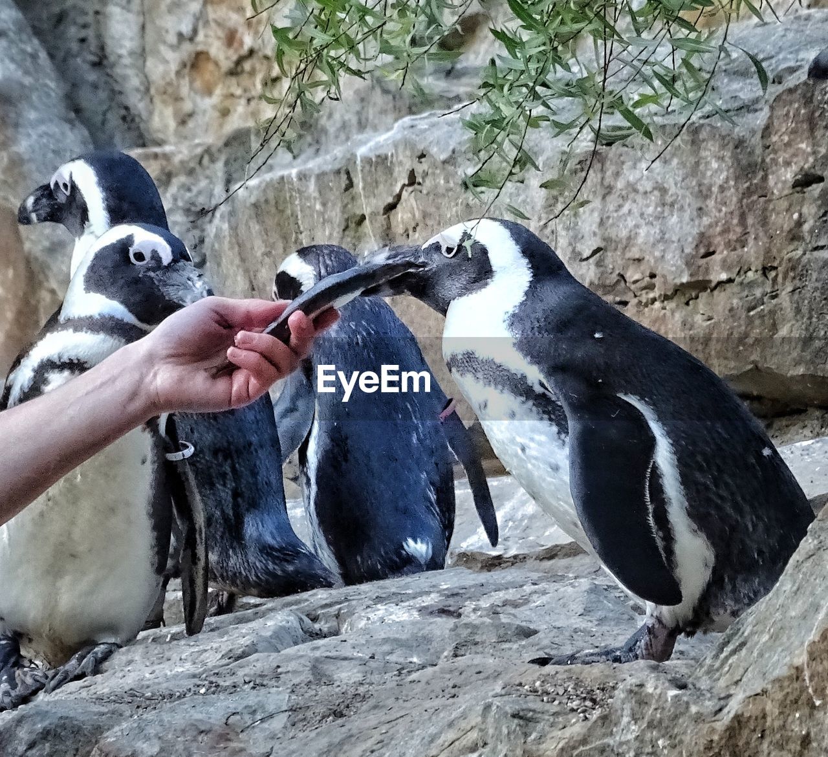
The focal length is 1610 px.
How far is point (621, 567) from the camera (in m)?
1.463
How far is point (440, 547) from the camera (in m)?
1.992
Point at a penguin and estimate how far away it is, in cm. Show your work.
Position in the image: (609, 431)
Endpoints: (436, 235), (757, 596)
Span in pixels = sqrt((757 - 436)^2 + (596 - 235)^2) = 483 px
True span ≈ 46.0 cm
Depth = focal length * true span / span in pixels = 1610 * 46.0 / 483 = 153.3 cm
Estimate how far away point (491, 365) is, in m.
1.605
